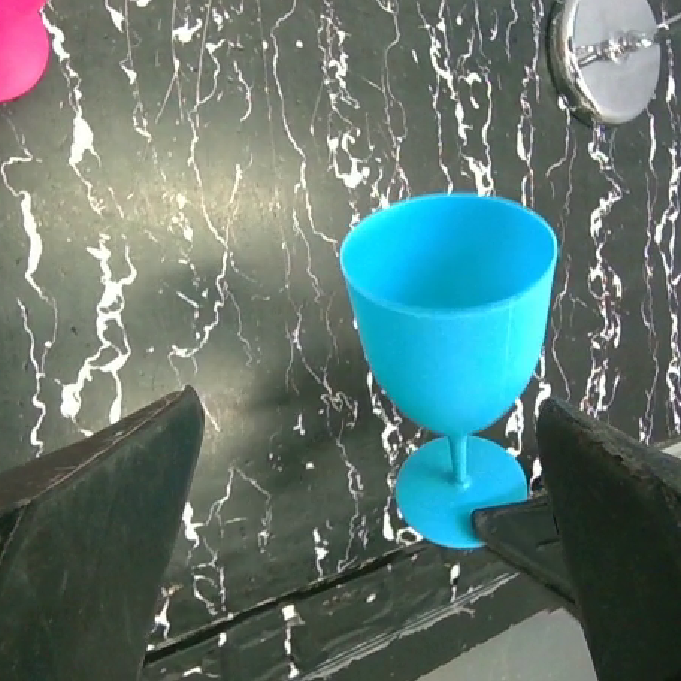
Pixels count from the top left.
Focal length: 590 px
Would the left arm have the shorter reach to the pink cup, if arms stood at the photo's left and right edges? yes
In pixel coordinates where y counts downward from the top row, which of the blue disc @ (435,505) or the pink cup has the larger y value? the blue disc
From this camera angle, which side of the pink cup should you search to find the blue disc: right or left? right
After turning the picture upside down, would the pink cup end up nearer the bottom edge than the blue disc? yes
